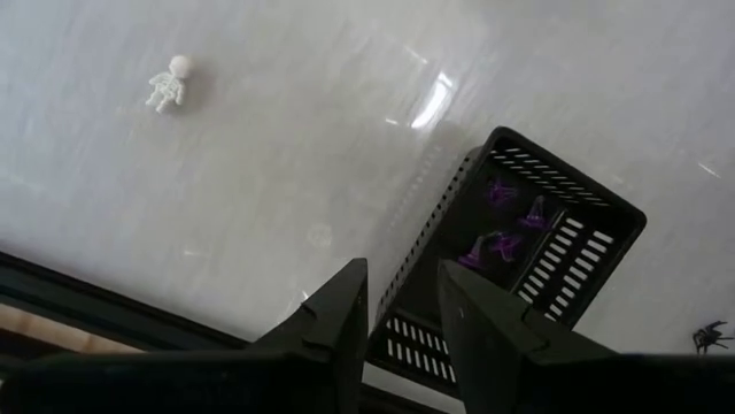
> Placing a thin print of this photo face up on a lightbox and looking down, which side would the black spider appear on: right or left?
Right
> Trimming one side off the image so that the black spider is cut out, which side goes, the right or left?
Right
